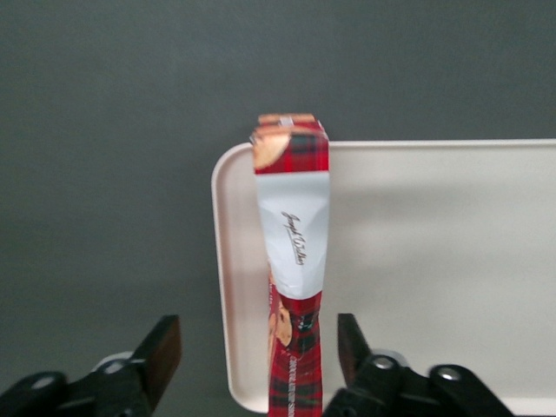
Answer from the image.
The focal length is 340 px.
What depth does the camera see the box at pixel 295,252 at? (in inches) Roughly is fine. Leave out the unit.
7
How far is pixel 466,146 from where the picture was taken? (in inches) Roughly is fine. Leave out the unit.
10
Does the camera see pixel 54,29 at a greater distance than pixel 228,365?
no
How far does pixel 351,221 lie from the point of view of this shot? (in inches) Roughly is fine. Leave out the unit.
11
